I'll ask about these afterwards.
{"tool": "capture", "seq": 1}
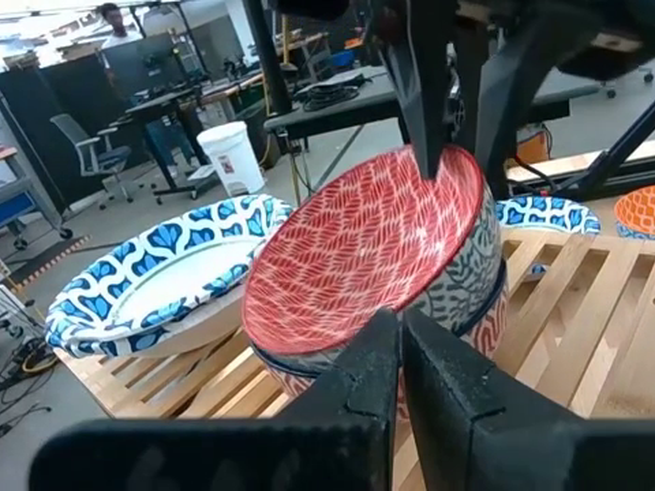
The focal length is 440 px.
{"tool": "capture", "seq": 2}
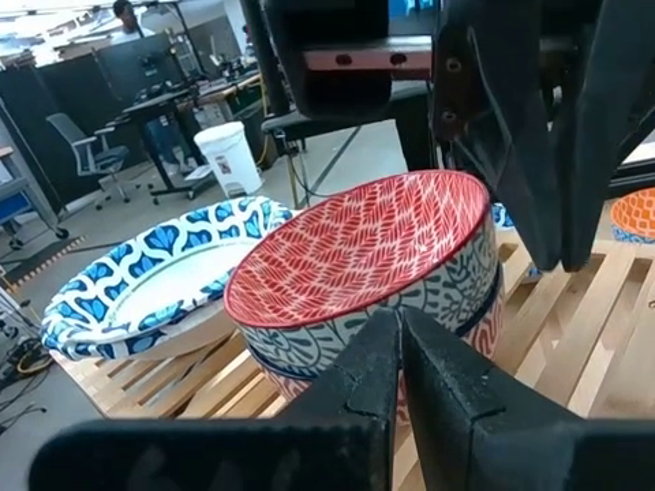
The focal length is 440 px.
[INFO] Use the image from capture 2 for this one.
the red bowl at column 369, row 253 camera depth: 0.207 metres
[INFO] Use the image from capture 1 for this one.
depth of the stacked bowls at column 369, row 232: 0.227 metres
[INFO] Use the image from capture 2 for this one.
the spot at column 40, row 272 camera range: 3.886 metres
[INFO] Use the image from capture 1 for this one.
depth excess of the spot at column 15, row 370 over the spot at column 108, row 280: 2.294 metres
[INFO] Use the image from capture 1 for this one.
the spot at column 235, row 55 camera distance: 4.991 metres
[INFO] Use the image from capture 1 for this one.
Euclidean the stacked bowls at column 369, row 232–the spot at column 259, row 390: 0.114 metres
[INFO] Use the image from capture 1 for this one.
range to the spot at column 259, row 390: 0.258 metres
